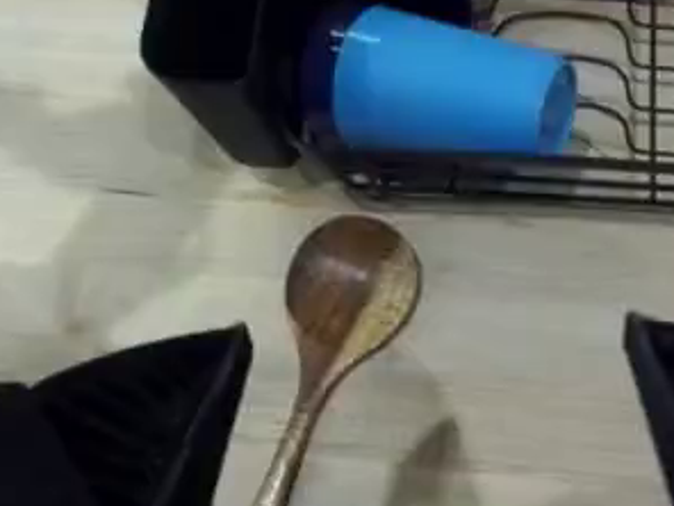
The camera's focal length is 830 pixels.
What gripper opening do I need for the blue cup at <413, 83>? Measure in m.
0.060
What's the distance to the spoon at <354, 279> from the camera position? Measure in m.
0.445
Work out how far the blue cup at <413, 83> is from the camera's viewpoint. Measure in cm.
38.8
